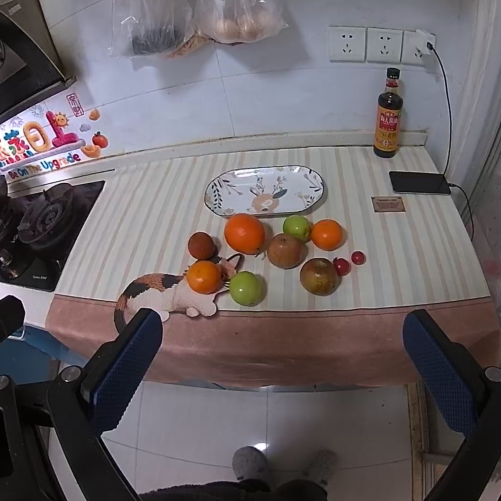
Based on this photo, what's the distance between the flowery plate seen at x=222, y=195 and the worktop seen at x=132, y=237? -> Around 245 millimetres
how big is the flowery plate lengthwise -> Around 283 millimetres
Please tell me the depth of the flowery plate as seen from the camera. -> Around 691 millimetres
